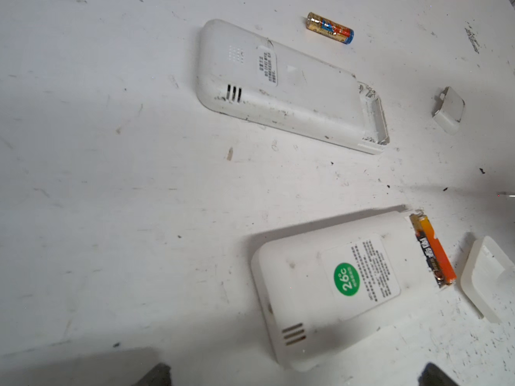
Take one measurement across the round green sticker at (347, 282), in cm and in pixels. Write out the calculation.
Actual span ≈ 1.5 cm
Edges: (344, 263), (349, 295)
Apparent span = sqrt((349 - 344)^2 + (295 - 263)^2) = 32 px
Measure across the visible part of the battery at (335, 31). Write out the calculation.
Actual span ≈ 4.2 cm
Edges: (306, 19), (352, 38)
Apparent span = sqrt((352 - 306)^2 + (38 - 19)^2) = 50 px
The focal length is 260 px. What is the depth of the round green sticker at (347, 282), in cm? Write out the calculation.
Distance from the camera = focal length * actual span / apparent span = 260 * 1.5 / 32 = 12.2 cm
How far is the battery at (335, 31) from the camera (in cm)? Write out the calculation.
Distance from the camera = focal length * actual span / apparent span = 260 * 4.2 / 50 = 21.8 cm
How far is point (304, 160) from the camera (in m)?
0.162
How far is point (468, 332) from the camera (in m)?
0.174
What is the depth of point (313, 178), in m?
0.160
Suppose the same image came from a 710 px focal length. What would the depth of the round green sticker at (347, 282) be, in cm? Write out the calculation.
Distance from the camera = focal length * actual span / apparent span = 710 * 1.5 / 32 = 33.3 cm
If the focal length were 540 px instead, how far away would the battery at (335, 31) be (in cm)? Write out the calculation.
Distance from the camera = focal length * actual span / apparent span = 540 * 4.2 / 50 = 45.4 cm
